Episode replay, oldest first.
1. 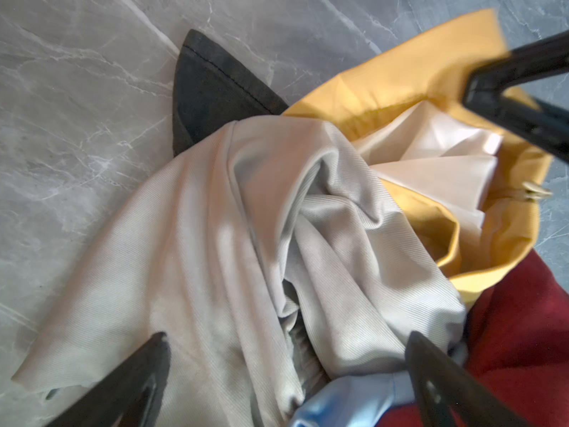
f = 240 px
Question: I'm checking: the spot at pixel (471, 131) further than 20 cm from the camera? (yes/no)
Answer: No.

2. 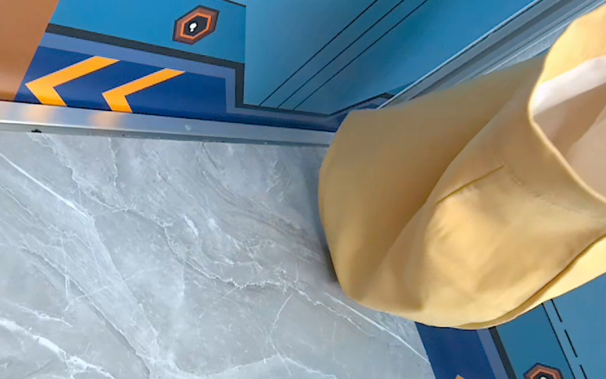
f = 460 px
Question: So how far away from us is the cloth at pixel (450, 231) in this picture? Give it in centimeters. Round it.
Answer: 46 cm.

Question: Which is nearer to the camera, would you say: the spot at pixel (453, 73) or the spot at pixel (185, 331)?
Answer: The spot at pixel (185, 331).

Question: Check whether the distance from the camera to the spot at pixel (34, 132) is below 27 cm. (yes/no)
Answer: No.

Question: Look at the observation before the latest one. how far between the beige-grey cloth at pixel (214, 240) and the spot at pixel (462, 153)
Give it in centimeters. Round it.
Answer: 14 cm.

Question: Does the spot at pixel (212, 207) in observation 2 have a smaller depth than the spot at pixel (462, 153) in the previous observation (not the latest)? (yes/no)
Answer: No.

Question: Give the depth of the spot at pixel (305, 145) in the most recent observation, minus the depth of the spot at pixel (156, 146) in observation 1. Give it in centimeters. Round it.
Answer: 54 cm.

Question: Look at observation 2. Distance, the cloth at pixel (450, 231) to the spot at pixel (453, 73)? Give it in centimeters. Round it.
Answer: 38 cm.

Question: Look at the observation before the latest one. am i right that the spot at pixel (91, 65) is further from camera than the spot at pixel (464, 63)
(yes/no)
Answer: Yes.

